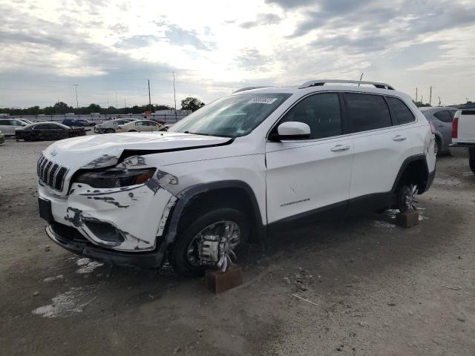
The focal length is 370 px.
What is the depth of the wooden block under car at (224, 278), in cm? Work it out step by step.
Endpoints: (206, 284), (242, 275)
Actual size ≈ 32.3 cm
Size in pixels = √((242 - 206)² + (284 - 275)²) = 37 px
Distance from the camera = focal length · actual size / size in pixels = 370 · 32.3 / 37 = 323.0 cm
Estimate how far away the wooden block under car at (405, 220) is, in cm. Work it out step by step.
Endpoints: (395, 219), (419, 219)
Actual size ≈ 32.4 cm
Size in pixels = 419 - 395 = 24 px
Distance from the camera = focal length · actual size / size in pixels = 370 · 32.4 / 24 = 499.5 cm
